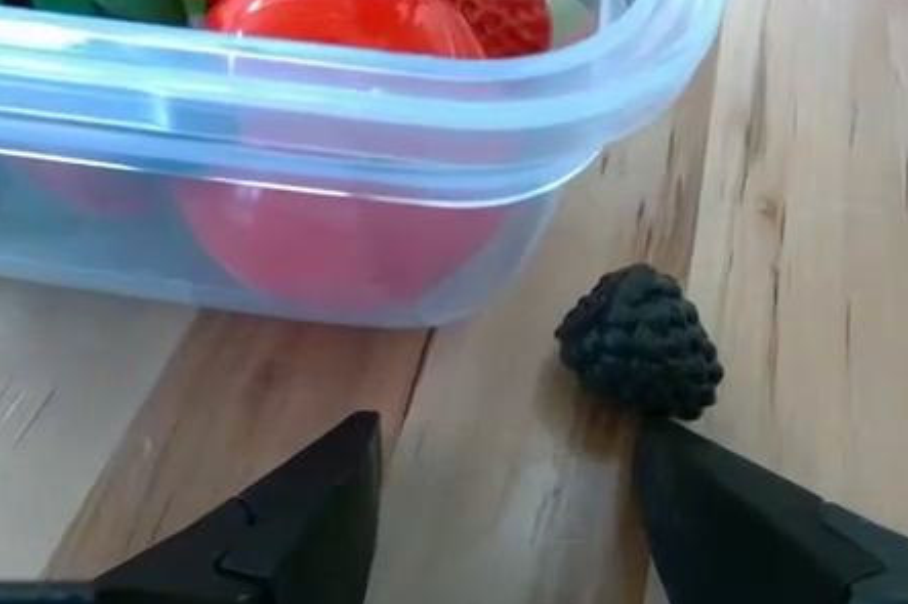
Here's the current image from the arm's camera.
From this photo, how wide is the dark blackberry (millimetres)?
26 mm
How far is the dark blackberry at pixel [640, 344] to the tupperware at pixel [417, 156] (millimetres)?
49 mm
which is deeper the tupperware or the dark blackberry
the dark blackberry
